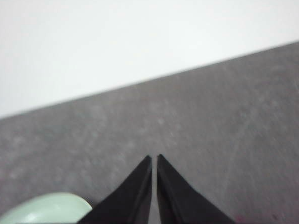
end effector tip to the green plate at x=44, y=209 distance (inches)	12
